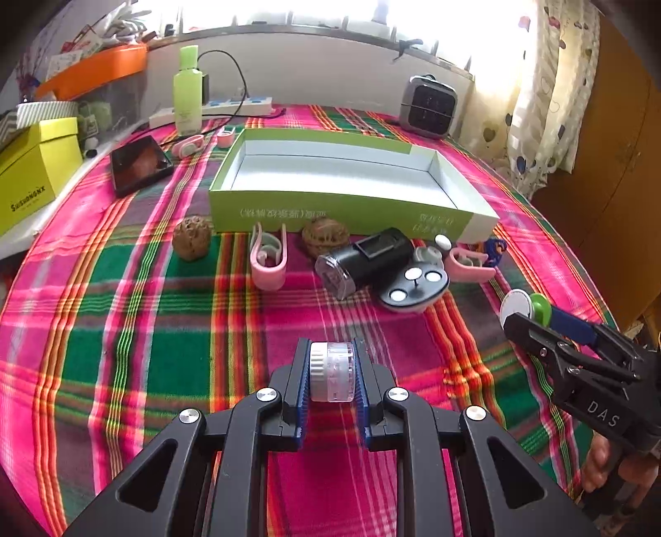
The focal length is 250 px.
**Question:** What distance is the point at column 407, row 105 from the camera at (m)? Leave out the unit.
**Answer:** 0.413

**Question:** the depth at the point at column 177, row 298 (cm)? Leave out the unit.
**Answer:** 13.5

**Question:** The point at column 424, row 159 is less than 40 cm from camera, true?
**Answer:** Yep.

